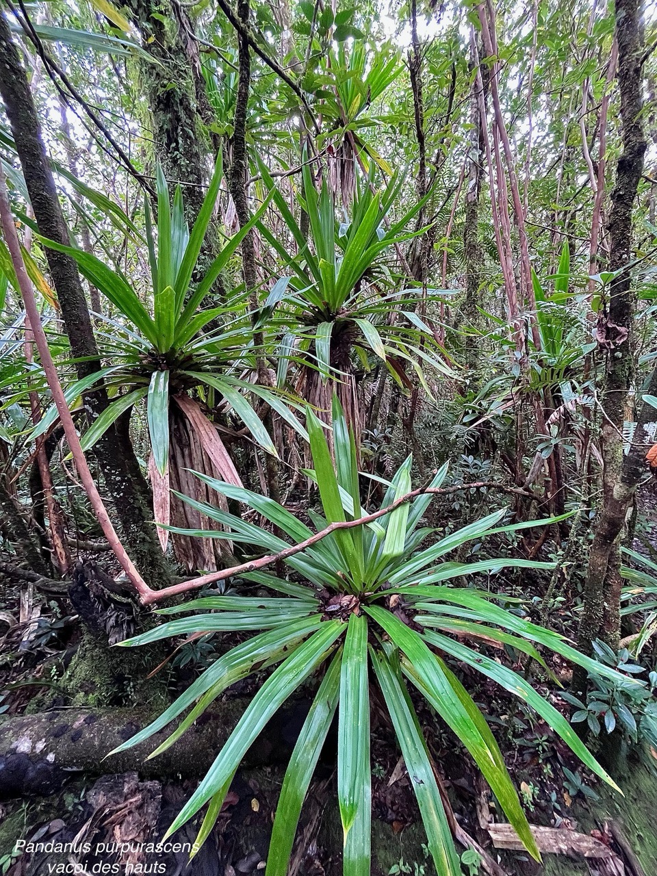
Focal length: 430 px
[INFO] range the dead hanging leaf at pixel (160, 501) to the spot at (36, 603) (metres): 1.26
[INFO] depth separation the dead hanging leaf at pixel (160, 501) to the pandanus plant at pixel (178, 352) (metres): 0.31
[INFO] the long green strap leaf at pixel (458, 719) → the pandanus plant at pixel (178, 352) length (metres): 1.62
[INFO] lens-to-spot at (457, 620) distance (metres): 1.51
